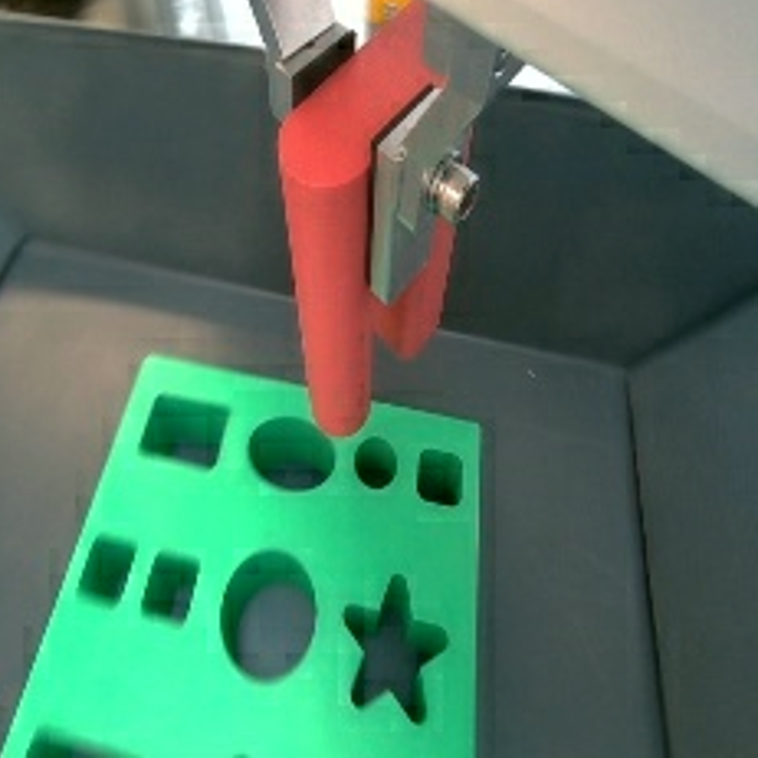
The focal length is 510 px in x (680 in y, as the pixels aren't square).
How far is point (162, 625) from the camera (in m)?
0.275
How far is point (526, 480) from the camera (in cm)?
36.1
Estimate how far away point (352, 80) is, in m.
0.122
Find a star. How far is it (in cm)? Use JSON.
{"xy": [395, 644], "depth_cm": 31.1}
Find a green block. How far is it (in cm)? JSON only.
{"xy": [221, 503], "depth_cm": 30.6}
